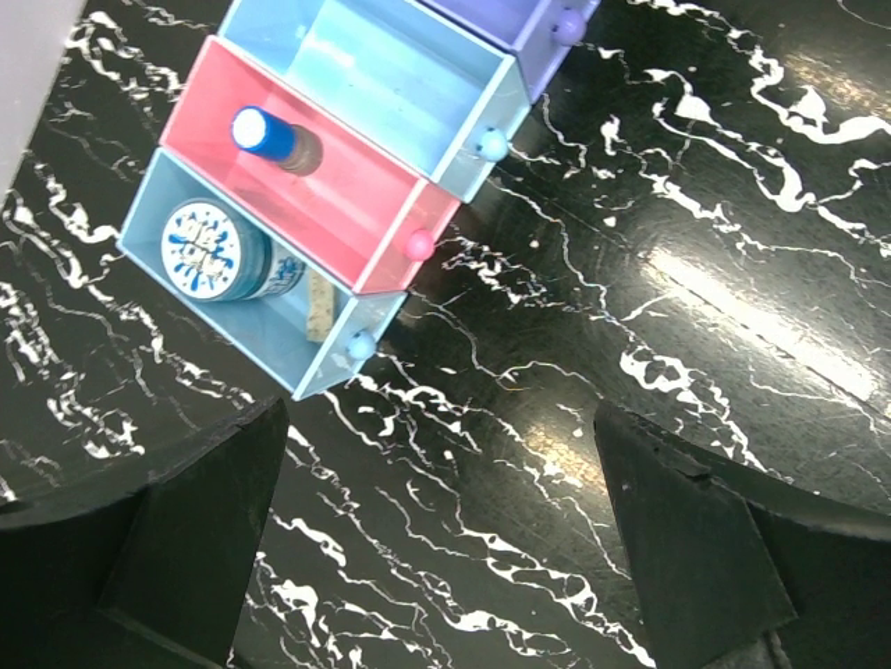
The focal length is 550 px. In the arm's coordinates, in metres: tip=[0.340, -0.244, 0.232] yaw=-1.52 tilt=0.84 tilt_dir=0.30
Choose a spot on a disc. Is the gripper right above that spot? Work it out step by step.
Disc: at (198, 248)
Spot straight below the gripper: (530, 352)
Gap right in the picture ~ -0.196 m
Gap up in the picture ~ 0.063 m
Picture right, in the arm's axes = (cos(yaw), sin(yaw)) = (cos(-1.52), sin(-1.52)) = (0.051, -0.999)
Picture up, in the arm's axes = (-sin(yaw), cos(yaw)) = (0.999, 0.051)
Move = gap right * picture right + gap up * picture up = -0.196 * (0.051, -0.999) + 0.063 * (0.999, 0.051) = (0.053, 0.199) m
Goal = tip + move = (0.340, -0.244) + (0.053, 0.199) = (0.393, -0.045) m
Distance to move = sqrt(0.053**2 + 0.199**2) = 0.206 m
Lined up (within 0.02 m)? 0.206 >= 0.02, so no
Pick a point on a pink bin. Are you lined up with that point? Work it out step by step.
Pink bin: at (366, 212)
Spot straight below the gripper: (530, 352)
Gap right in the picture ~ -0.113 m
Gap up in the picture ~ 0.094 m
Picture right, in the arm's axes = (cos(yaw), sin(yaw)) = (cos(-1.52), sin(-1.52)) = (0.051, -0.999)
Picture up, in the arm's axes = (-sin(yaw), cos(yaw)) = (0.999, 0.051)
Move = gap right * picture right + gap up * picture up = -0.113 * (0.051, -0.999) + 0.094 * (0.999, 0.051) = (0.088, 0.118) m
Goal = tip + move = (0.340, -0.244) + (0.088, 0.118) = (0.428, -0.126) m
Distance to move = sqrt(0.088**2 + 0.118**2) = 0.147 m
Lined up (within 0.02 m)? 0.147 >= 0.02, so no
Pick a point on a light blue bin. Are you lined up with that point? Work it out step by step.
Light blue bin: at (151, 240)
Spot straight below the gripper: (530, 352)
Gap right in the picture ~ -0.251 m
Gap up in the picture ~ 0.072 m
Picture right, in the arm's axes = (cos(yaw), sin(yaw)) = (cos(-1.52), sin(-1.52)) = (0.051, -0.999)
Picture up, in the arm's axes = (-sin(yaw), cos(yaw)) = (0.999, 0.051)
Move = gap right * picture right + gap up * picture up = -0.251 * (0.051, -0.999) + 0.072 * (0.999, 0.051) = (0.059, 0.254) m
Goal = tip + move = (0.340, -0.244) + (0.059, 0.254) = (0.399, 0.010) m
Distance to move = sqrt(0.059**2 + 0.254**2) = 0.261 m
Lined up (within 0.02 m)? 0.261 >= 0.02, so no
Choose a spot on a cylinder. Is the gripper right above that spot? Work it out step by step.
Cylinder: at (273, 135)
Spot straight below the gripper: (530, 352)
Gap right in the picture ~ -0.151 m
Gap up in the picture ~ 0.132 m
Picture right, in the arm's axes = (cos(yaw), sin(yaw)) = (cos(-1.52), sin(-1.52)) = (0.051, -0.999)
Picture up, in the arm's axes = (-sin(yaw), cos(yaw)) = (0.999, 0.051)
Move = gap right * picture right + gap up * picture up = -0.151 * (0.051, -0.999) + 0.132 * (0.999, 0.051) = (0.124, 0.158) m
Goal = tip + move = (0.340, -0.244) + (0.124, 0.158) = (0.464, -0.086) m
Distance to move = sqrt(0.124**2 + 0.158**2) = 0.201 m
Lined up (within 0.02 m)? 0.201 >= 0.02, so no
